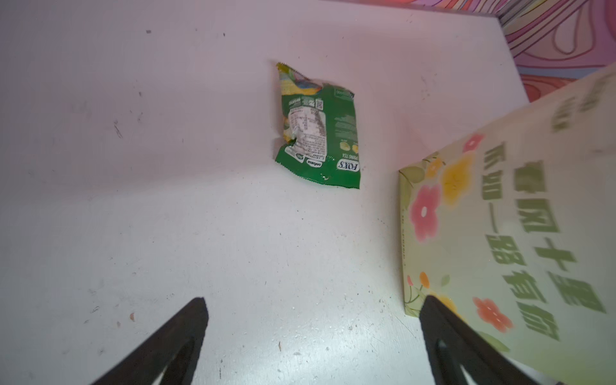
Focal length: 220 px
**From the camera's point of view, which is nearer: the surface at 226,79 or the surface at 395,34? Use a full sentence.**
Out of the surface at 226,79 and the surface at 395,34, closest to the camera is the surface at 226,79.

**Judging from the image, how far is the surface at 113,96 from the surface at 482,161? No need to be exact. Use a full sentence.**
The vector from the surface at 113,96 to the surface at 482,161 has a length of 412 mm.

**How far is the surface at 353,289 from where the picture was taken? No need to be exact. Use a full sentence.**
The surface at 353,289 has a depth from the camera of 300 mm.

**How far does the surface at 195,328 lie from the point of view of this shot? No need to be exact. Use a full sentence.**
The z-distance from the camera to the surface at 195,328 is 87 mm.

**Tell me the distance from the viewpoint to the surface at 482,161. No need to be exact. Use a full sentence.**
The surface at 482,161 lies at roughly 194 mm from the camera.

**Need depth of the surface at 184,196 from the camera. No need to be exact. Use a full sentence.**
Looking through the camera, the surface at 184,196 is about 264 mm away.

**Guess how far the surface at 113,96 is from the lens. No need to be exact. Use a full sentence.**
As far as I can tell, the surface at 113,96 is 265 mm from the camera.

